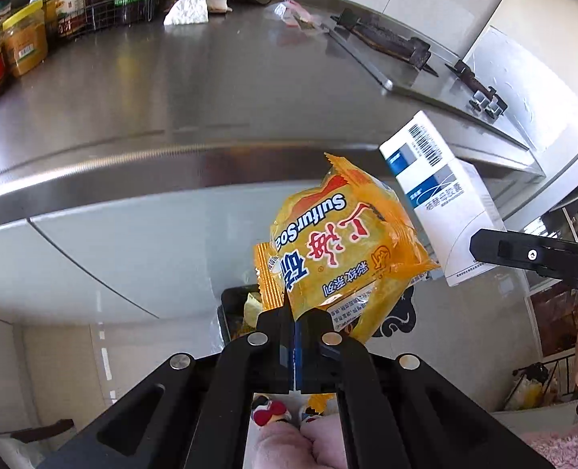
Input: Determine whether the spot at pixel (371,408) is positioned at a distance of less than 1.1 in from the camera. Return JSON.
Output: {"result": false}
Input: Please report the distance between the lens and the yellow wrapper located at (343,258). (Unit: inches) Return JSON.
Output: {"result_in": 3.8}
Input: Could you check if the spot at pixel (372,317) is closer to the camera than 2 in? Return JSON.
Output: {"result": false}
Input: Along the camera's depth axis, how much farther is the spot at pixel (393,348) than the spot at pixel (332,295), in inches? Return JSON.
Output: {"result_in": 33.0}
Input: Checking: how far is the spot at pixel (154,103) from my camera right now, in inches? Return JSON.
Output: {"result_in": 5.4}
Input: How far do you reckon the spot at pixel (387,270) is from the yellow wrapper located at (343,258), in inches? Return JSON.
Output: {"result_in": 0.7}
